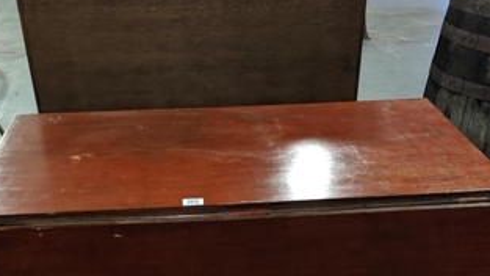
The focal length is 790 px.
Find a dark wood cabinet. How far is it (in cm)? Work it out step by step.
Pixel: (190, 7)
Endpoints: (21, 7), (365, 3)
Apparent span = √((365 - 21)² + (7 - 3)²) = 344 px
Physical span ≈ 84.7 cm
Distance = focal length × physical span / apparent span = 790 × 84.7 / 344 = 194.5 cm
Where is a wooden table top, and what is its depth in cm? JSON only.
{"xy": [229, 160], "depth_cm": 163.6}
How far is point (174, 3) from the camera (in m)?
1.928
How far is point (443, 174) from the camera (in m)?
1.574
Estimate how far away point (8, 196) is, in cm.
151.4
